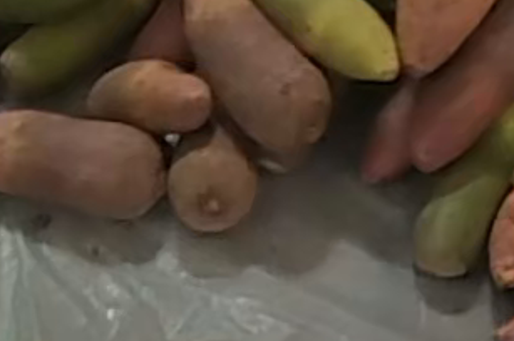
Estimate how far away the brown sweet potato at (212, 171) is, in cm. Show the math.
Edge pixels: (210, 122), (210, 233)
Real size ≈ 8.4 cm
Size in pixels = 233 − 122 = 111 px
Focal length ≈ 930 px
Distance = focal length × real size ÷ size in pixels = 930 × 8.4 ÷ 111 = 70.4 cm
